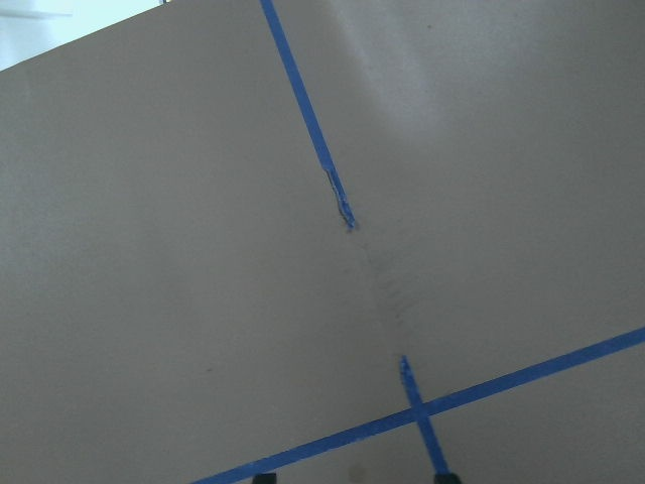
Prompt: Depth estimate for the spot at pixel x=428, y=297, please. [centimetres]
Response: Looks like 35.7 centimetres.

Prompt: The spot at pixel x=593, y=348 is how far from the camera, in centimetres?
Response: I'd say 33.9 centimetres.

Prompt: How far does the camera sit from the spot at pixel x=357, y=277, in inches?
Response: Looks like 14.4 inches.

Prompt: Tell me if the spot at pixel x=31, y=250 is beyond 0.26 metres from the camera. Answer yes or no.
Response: yes

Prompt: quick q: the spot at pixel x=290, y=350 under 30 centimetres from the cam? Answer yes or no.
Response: no

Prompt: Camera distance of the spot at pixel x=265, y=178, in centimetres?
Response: 38.7 centimetres or so.

